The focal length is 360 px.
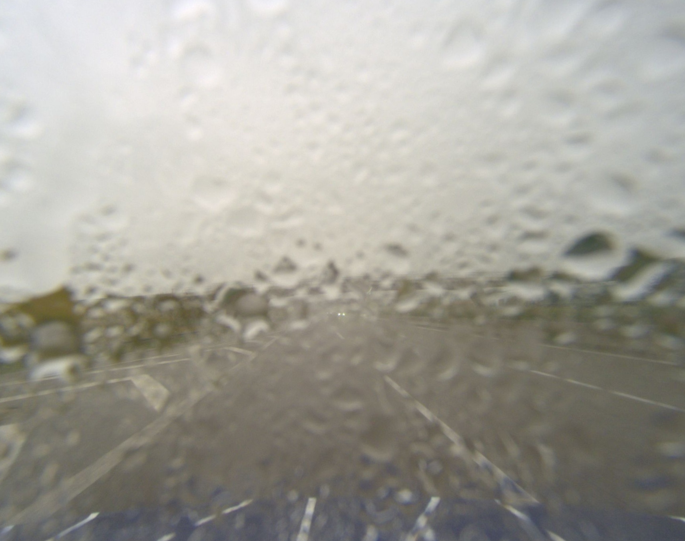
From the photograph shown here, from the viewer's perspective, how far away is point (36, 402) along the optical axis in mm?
6958

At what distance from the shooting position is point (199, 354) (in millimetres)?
15634

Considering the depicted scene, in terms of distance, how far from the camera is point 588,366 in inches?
385

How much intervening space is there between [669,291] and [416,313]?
1871cm

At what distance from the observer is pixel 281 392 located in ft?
23.9

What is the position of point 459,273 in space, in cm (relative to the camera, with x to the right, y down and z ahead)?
(2200, 91, 7263)

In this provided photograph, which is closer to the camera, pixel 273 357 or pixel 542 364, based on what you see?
pixel 542 364

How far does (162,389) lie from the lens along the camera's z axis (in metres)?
7.85

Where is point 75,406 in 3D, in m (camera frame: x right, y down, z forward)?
(-5.30, 2.66, 6.49)

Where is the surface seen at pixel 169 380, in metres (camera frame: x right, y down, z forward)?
(-4.71, 2.95, 9.19)

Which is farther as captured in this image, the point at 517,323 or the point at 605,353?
the point at 517,323

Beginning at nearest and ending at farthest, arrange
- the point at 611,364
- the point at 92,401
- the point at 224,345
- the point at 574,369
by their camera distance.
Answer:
the point at 92,401 < the point at 574,369 < the point at 611,364 < the point at 224,345

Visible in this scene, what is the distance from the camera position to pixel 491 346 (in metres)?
15.3

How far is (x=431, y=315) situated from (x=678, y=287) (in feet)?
52.0

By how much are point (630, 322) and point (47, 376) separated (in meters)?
19.5

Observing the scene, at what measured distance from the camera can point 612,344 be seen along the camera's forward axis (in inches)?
502

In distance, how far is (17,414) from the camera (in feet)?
19.7

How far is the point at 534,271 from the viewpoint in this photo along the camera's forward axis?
241 ft

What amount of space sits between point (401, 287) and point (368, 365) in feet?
207

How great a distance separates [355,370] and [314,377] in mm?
1387

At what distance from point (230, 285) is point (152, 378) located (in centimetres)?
6883

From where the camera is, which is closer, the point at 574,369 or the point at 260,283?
the point at 574,369

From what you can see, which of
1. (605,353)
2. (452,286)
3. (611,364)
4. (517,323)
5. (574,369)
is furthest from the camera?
(452,286)
